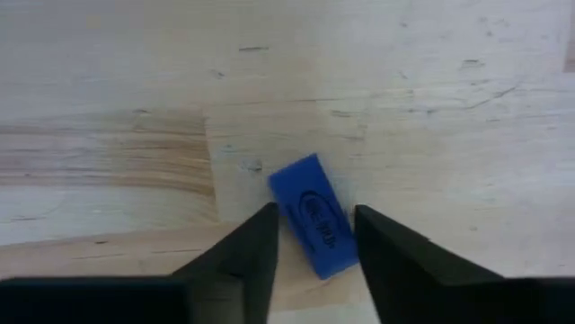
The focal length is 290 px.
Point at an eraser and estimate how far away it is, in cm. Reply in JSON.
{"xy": [300, 185], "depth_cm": 9.9}
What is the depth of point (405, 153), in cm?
10.5
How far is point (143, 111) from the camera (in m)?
0.09
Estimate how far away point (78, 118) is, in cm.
9.1
